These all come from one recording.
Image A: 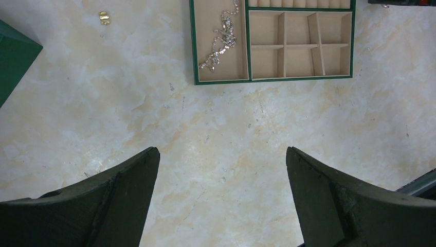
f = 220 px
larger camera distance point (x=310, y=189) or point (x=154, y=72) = point (x=154, y=72)
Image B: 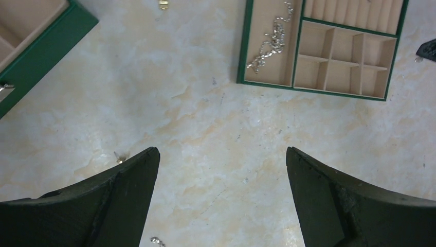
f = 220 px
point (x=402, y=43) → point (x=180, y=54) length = 0.328m
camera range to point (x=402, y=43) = 0.327m
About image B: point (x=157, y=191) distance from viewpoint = 0.296m
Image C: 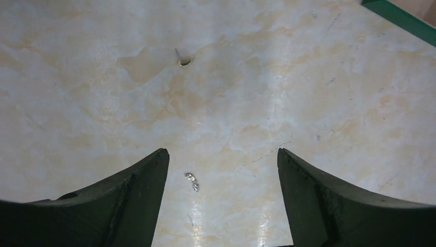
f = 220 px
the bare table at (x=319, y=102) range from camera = 0.237m
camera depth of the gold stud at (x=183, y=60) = 0.205m
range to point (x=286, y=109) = 0.235m
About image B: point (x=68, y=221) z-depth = 0.063m
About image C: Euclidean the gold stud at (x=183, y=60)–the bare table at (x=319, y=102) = 0.148m
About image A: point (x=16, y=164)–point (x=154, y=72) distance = 0.197m
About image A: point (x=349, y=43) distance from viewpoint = 0.297m
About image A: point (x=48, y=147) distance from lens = 0.265m
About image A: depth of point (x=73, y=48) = 0.254m
